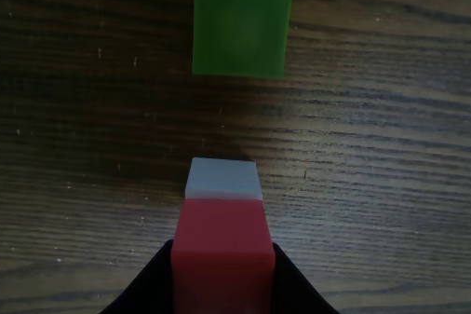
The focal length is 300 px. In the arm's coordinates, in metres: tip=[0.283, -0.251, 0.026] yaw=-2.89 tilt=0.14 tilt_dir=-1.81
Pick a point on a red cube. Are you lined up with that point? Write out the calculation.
Red cube: at (222, 232)
Spot straight below the gripper: (218, 260)
Offset right in the image ≈ 0.001 m
Offset up in the image ≈ 0.017 m
Image right, in the arm's axes = (cos(yaw), sin(yaw)) = (cos(-2.89), sin(-2.89)) = (-0.969, -0.249)
Image up, in the arm's axes = (-sin(yaw), cos(yaw)) = (0.249, -0.969)
Move = offset right * image right + offset up * image up = 0.001 * (-0.969, -0.249) + 0.017 * (0.249, -0.969) = (0.003, -0.017) m
New position = tip + move = (0.283, -0.251) + (0.003, -0.017) = (0.286, -0.268) m
Distance to move = sqrt(0.003^2 + (-0.017)^2) = 0.017 m
Lined up (within 0.02 m)? 0.017 < 0.02, so yes
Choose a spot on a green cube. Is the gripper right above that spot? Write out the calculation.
Green cube: at (242, 27)
Spot straight below the gripper: (218, 260)
Offset right in the image ≈ 0.007 m
Offset up in the image ≈ 0.069 m
Image right, in the arm's axes = (cos(yaw), sin(yaw)) = (cos(-2.89), sin(-2.89)) = (-0.969, -0.249)
Image up, in the arm's axes = (-sin(yaw), cos(yaw)) = (0.249, -0.969)
Move = offset right * image right + offset up * image up = 0.007 * (-0.969, -0.249) + 0.069 * (0.249, -0.969) = (0.010, -0.069) m
New position = tip + move = (0.283, -0.251) + (0.010, -0.069) = (0.293, -0.320) m
Distance to move = sqrt(0.010^2 + (-0.069)^2) = 0.070 m
Lined up (within 0.02 m)? 0.070 >= 0.02, so no
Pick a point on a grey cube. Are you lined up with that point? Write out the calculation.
Grey cube: at (222, 178)
Spot straight below the gripper: (218, 260)
Offset right in the image ≈ 0.002 m
Offset up in the image ≈ 0.019 m
Image right, in the arm's axes = (cos(yaw), sin(yaw)) = (cos(-2.89), sin(-2.89)) = (-0.969, -0.249)
Image up, in the arm's axes = (-sin(yaw), cos(yaw)) = (0.249, -0.969)
Move = offset right * image right + offset up * image up = 0.002 * (-0.969, -0.249) + 0.019 * (0.249, -0.969) = (0.003, -0.019) m
New position = tip + move = (0.283, -0.251) + (0.003, -0.019) = (0.286, -0.270) m
Distance to move = sqrt(0.003^2 + (-0.019)^2) = 0.019 m
Lined up (within 0.02 m)? 0.019 < 0.02, so yes
